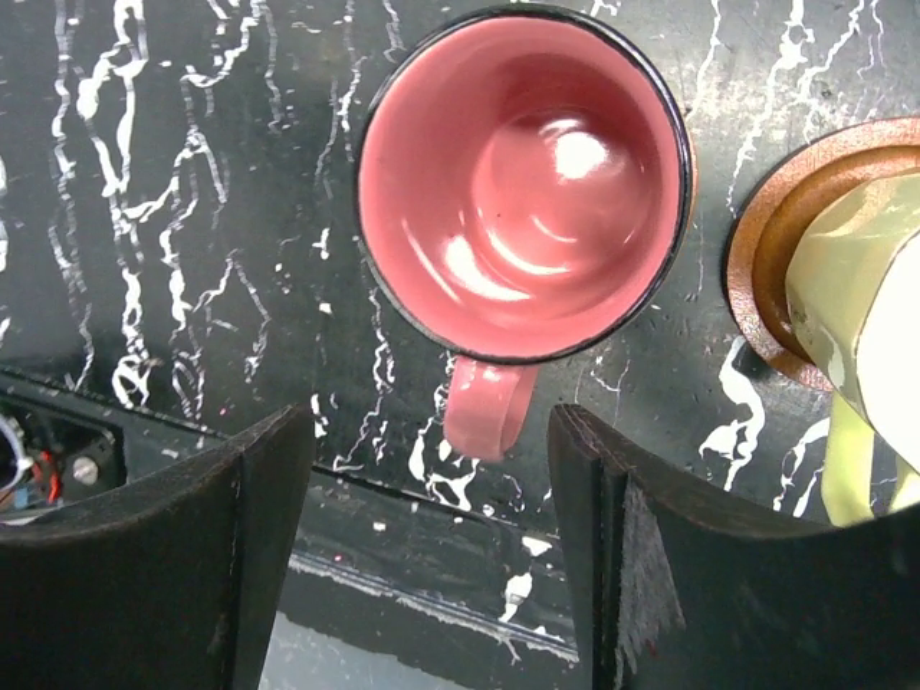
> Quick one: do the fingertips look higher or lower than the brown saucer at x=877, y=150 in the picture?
Lower.
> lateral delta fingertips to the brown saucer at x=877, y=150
16.7 centimetres to the right.
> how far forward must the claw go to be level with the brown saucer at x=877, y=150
10.7 centimetres.
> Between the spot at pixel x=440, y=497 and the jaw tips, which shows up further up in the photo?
The jaw tips.
